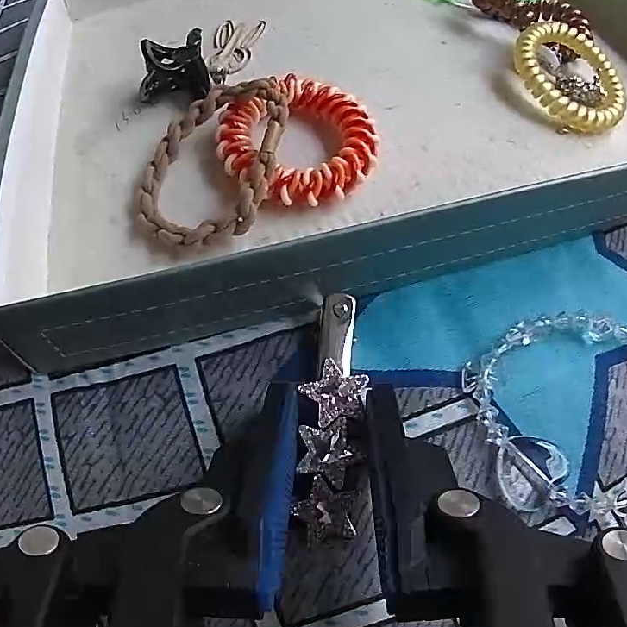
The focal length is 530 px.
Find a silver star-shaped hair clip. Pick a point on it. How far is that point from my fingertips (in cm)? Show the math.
Where the fingertips would meet: pixel (331, 402), depth ≈ 13.1 cm
Silver star-shaped hair clip: pixel (338, 396), depth ≈ 11.0 cm
Forward = object depth − fingertip depth = 11.0 − 13.1 = -2.1 cm
Right of the fingertips ≈ 0.1 cm
Down from the fingertips ≈ -0.7 cm
Distance = √(forward² + right² + down²) = √((-2.1)² + 0.1² + (-0.7)²) = 2.2 cm
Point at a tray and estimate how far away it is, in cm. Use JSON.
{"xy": [454, 154], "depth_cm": 18.4}
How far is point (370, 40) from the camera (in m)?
0.228
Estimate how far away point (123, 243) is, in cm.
15.7
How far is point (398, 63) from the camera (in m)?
0.217
